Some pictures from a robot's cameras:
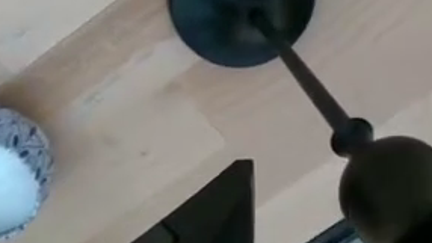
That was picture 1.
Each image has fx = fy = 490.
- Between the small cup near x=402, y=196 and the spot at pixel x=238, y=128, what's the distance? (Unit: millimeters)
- 184 mm
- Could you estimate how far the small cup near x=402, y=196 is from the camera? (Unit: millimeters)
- 77 mm
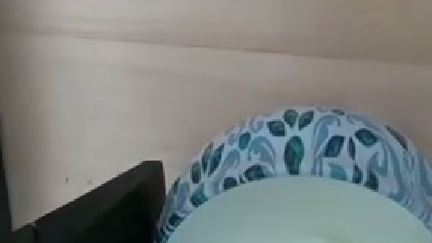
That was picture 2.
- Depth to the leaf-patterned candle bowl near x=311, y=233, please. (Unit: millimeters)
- 84 mm
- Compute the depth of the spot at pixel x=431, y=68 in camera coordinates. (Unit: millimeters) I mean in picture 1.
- 250 mm
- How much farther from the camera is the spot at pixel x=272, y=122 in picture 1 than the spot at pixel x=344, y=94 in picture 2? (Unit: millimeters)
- 166 mm
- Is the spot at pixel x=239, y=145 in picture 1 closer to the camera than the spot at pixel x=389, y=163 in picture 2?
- no
